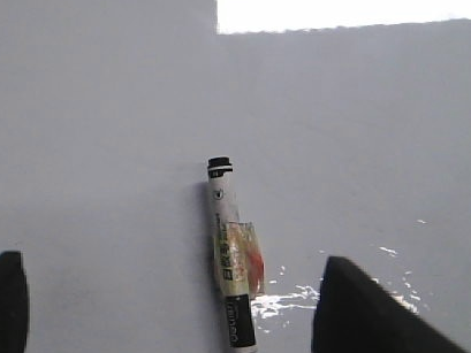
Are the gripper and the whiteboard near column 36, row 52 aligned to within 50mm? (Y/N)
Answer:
N
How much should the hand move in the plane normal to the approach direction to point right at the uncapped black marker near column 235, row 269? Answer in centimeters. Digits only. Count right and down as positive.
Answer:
(+3.8, +11.8)
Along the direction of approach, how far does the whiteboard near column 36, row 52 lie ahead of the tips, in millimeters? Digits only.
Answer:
288
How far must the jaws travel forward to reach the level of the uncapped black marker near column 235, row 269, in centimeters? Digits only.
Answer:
18.2
